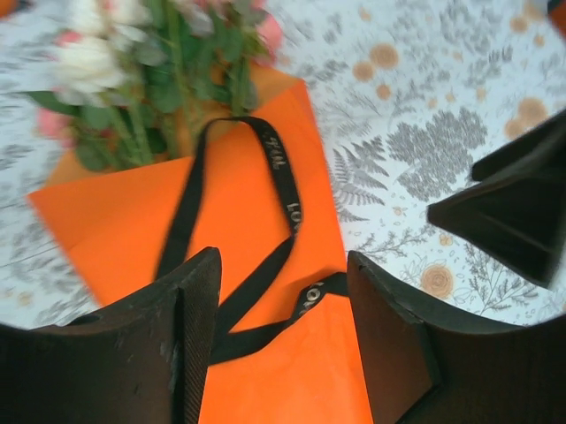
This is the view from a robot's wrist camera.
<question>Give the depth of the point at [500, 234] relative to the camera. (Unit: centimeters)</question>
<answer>19.4 centimeters or so.</answer>
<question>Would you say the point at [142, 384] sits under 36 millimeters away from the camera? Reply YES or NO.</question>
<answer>NO</answer>
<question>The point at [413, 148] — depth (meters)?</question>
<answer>0.441 meters, roughly.</answer>
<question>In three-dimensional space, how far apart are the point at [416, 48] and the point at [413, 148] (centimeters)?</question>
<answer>It comes to 15.2 centimeters.</answer>
